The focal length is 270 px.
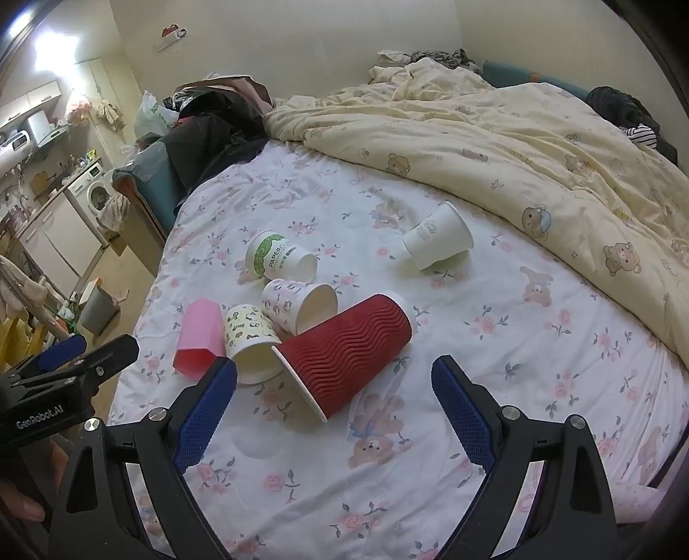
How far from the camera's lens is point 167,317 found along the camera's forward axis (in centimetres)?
36.5

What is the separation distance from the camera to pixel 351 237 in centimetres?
42.3

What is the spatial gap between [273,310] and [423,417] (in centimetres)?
19.5

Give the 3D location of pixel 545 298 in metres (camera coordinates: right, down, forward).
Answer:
(0.266, 0.015, 0.254)

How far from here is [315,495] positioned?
186mm

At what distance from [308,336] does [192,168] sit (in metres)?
0.698

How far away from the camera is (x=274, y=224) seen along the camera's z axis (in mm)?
486

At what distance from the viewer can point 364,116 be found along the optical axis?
1.991 ft

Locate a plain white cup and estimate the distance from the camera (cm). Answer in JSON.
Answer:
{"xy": [437, 241], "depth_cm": 30.9}

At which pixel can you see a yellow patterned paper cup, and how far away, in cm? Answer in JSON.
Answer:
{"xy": [250, 336], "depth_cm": 25.2}

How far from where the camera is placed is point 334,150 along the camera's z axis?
1.987 feet

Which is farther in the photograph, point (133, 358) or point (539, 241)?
point (539, 241)

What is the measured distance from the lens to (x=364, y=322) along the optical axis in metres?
0.239

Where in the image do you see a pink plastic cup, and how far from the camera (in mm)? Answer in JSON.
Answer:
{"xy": [198, 340], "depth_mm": 268}

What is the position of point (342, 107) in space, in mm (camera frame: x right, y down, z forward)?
(26, -556, 689)

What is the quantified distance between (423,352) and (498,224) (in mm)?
250

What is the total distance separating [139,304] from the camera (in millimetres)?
1195

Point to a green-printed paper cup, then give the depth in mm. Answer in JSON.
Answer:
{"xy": [280, 259], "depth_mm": 338}

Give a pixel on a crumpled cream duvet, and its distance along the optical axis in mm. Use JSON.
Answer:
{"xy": [517, 142], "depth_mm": 417}

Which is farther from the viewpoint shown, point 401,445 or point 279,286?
point 279,286

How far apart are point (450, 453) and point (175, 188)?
0.783 meters

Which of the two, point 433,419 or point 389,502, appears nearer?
point 389,502

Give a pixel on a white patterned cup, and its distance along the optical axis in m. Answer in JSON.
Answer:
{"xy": [297, 304], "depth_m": 0.269}
